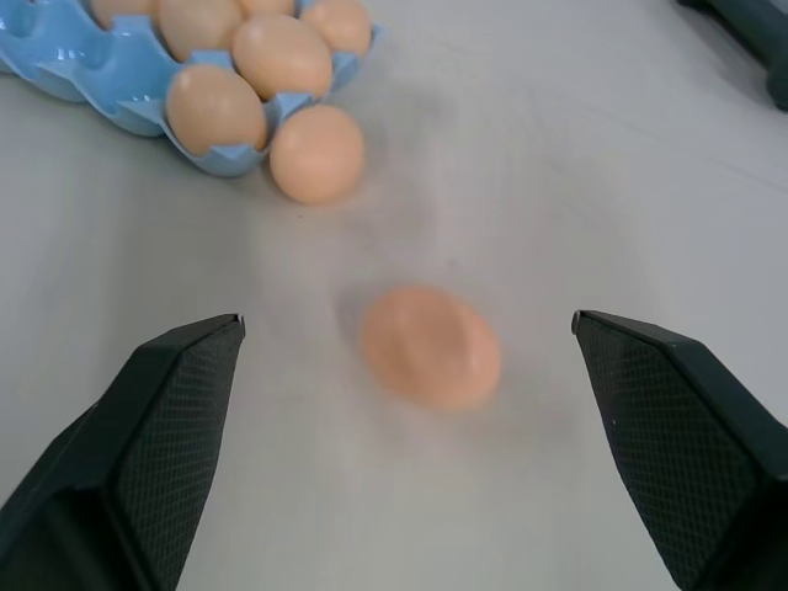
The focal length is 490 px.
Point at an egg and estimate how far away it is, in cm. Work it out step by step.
Position in the image: (214, 110)
Edge pixels: (166, 114), (259, 102)
Span in the image = sqrt((259 - 166)^2 + (114 - 102)^2) = 94 px
Real span ≈ 3.9 cm
Distance from the camera = focal length * real span / span in the image = 490 * 3.9 / 94 = 20.3 cm
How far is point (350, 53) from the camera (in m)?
0.259
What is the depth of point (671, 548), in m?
0.069
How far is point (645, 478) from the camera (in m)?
0.076
